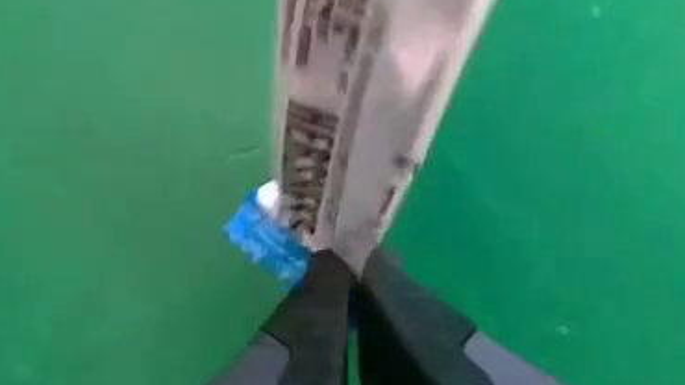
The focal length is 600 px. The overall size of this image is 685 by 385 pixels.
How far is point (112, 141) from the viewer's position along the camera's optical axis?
12.3 cm

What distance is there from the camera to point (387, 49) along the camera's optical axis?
0.072 m

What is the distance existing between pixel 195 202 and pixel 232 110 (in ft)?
0.066

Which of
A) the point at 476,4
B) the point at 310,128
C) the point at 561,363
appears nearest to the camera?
the point at 476,4

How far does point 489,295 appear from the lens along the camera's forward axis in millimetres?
112

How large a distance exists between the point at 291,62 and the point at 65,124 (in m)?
0.069

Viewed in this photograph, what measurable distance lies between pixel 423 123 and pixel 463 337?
0.089 ft

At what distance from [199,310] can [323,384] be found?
64mm

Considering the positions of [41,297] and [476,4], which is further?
[41,297]

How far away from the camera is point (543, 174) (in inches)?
4.41

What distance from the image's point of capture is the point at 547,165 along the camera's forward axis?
112 millimetres

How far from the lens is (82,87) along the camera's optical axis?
124 millimetres

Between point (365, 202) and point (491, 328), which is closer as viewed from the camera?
point (365, 202)

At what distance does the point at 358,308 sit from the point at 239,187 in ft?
0.135

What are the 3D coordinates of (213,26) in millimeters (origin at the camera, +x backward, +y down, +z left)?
(-121, -34, 27)

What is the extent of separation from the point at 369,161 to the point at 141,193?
0.059 meters

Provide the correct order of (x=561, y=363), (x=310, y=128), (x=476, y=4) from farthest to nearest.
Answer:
(x=561, y=363)
(x=310, y=128)
(x=476, y=4)

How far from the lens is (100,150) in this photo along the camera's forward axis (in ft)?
0.404

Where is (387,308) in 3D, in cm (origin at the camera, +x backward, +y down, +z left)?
(-8.1, 1.5, -0.6)

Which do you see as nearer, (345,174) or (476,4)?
(476,4)

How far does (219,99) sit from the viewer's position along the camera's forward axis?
0.120m

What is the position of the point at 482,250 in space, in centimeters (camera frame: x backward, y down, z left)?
(-11.3, 1.1, -2.5)

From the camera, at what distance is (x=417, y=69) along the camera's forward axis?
0.073 metres
